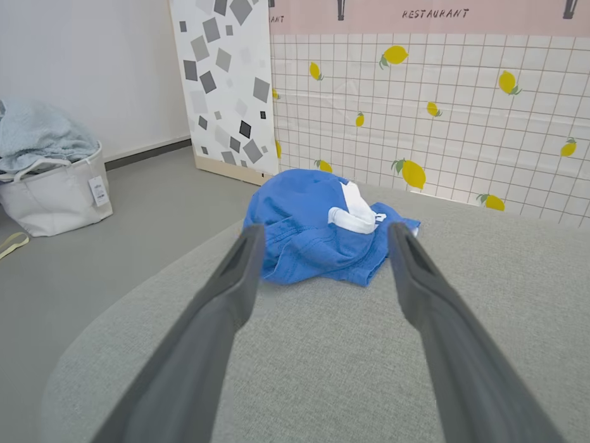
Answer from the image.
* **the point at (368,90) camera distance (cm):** 97
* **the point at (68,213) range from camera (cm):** 120
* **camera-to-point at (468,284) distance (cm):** 30
